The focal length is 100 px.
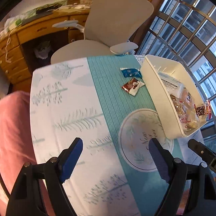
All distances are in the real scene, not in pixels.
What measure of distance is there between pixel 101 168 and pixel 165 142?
221mm

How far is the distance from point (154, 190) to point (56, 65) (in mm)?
560

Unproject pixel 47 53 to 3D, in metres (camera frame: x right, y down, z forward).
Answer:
(-0.797, -0.713, 1.016)

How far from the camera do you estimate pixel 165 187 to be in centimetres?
21.9

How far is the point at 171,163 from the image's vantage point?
2.54 inches

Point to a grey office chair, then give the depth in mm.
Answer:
[112, 26], 555 mm

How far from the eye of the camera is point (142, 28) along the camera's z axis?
61.8 cm

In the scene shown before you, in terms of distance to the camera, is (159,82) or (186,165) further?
(159,82)

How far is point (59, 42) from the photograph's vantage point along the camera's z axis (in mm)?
1034

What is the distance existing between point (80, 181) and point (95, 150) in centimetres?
9.6

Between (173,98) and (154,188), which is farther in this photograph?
(173,98)

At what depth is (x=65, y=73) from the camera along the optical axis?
13.19 inches

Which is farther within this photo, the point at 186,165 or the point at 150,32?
the point at 150,32

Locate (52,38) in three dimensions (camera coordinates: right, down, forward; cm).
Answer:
(-75.7, -92.2, 97.2)

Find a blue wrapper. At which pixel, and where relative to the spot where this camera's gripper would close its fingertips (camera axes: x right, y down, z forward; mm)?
(130,72), offset (74, -173, 233)

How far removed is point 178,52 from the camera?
47.6 centimetres

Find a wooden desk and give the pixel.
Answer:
(32,38)

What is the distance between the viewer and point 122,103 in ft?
1.06

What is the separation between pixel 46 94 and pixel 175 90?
0.45 metres

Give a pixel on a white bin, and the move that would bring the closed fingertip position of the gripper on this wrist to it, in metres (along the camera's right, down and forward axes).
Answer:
[158, 98], offset (0.157, -0.074, 0.177)

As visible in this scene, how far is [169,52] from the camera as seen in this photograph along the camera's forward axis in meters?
0.55

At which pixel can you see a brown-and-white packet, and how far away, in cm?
[132, 86], 33.9 cm

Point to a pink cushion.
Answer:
[4, 133]
